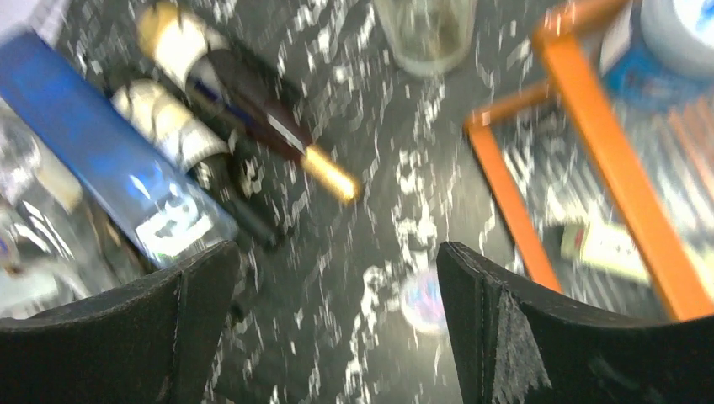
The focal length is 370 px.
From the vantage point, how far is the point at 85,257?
0.305 meters

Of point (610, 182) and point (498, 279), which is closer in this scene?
point (498, 279)

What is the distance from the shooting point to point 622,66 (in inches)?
7.63

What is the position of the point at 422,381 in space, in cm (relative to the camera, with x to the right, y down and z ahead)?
(6.7, 18.4, 37.9)

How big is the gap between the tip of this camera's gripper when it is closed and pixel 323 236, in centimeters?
27.0

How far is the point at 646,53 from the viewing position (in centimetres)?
17.3

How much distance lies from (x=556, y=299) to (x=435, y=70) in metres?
0.349

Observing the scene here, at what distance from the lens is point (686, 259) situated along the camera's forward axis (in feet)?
0.648

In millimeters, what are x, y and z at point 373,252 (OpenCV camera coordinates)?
(17, 51, 402)

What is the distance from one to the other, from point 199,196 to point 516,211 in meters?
0.283

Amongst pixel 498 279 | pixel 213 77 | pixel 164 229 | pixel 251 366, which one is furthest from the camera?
pixel 251 366

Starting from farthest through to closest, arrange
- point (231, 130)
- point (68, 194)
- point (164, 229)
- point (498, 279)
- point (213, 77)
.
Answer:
point (231, 130) → point (213, 77) → point (68, 194) → point (164, 229) → point (498, 279)

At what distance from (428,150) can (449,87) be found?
0.236ft

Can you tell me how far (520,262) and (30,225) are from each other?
439mm

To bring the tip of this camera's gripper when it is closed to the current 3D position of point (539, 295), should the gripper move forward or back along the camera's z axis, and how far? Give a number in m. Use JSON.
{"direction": "back", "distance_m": 0.062}

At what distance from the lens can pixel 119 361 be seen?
0.073m

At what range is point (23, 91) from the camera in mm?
312

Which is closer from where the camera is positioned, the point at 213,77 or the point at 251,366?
the point at 213,77

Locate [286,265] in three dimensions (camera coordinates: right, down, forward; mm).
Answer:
(-83, 70, 426)

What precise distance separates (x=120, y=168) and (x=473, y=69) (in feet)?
1.143

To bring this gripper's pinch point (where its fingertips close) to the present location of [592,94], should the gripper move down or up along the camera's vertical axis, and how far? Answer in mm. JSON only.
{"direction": "up", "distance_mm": 84}

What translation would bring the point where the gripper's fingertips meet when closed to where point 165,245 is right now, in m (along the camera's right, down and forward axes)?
(-0.137, 0.012, 0.124)

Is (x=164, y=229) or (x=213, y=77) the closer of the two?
(x=164, y=229)

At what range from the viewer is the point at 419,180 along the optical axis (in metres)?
0.395

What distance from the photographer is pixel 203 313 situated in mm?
114

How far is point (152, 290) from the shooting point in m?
0.089

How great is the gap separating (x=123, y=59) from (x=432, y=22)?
1.456ft
